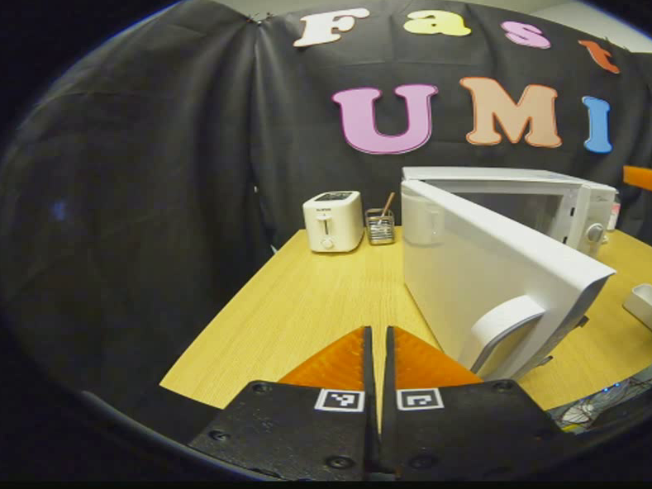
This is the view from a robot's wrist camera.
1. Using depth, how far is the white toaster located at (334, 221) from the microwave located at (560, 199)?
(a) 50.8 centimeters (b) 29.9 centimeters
(a)
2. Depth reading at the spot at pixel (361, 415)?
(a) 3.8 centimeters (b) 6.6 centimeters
(b)
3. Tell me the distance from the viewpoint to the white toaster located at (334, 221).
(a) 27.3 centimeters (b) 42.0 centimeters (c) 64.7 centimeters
(c)
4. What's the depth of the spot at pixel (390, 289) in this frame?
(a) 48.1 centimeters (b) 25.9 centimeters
(a)
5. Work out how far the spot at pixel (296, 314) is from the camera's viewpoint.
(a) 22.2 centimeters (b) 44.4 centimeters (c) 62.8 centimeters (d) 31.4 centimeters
(b)
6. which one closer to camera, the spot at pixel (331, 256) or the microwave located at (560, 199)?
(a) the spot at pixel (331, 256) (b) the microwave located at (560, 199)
(b)
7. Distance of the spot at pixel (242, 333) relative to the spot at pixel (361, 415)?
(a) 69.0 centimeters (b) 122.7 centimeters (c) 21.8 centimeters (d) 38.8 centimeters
(d)
